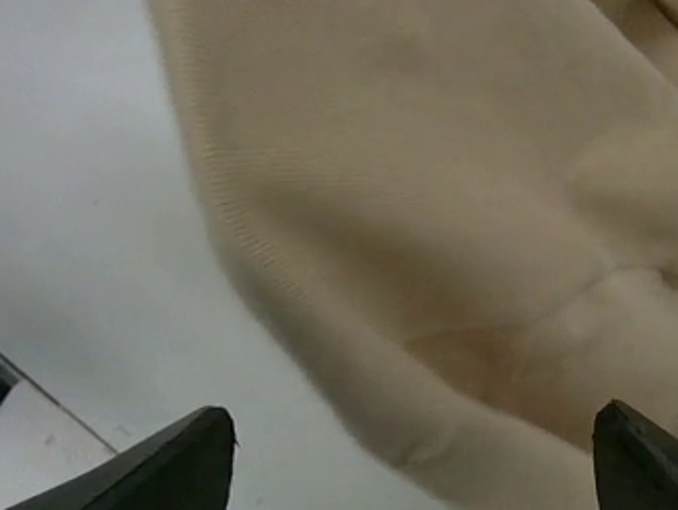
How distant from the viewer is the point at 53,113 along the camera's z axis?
59.1 centimetres

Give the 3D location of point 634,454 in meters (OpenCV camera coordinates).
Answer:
(0.044, 0.030, 0.112)

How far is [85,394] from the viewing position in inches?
19.62

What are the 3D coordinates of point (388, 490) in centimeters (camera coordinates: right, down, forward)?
(2.5, 11.8, 38.9)

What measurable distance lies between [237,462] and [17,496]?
0.513 feet

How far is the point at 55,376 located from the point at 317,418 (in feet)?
0.624

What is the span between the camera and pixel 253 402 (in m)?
0.442

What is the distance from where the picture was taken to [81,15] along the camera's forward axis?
609 millimetres

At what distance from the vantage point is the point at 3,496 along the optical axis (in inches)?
19.73

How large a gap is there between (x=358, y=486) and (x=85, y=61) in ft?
1.212

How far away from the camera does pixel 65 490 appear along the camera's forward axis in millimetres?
104

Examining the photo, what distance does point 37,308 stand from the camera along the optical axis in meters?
0.540

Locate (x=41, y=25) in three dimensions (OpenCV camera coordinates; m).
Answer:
(-0.217, -0.168, 0.627)

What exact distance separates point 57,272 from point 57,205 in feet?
0.158

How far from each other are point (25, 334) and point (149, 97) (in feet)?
0.572

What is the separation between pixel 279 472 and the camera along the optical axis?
0.421 m

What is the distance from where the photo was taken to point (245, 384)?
447mm
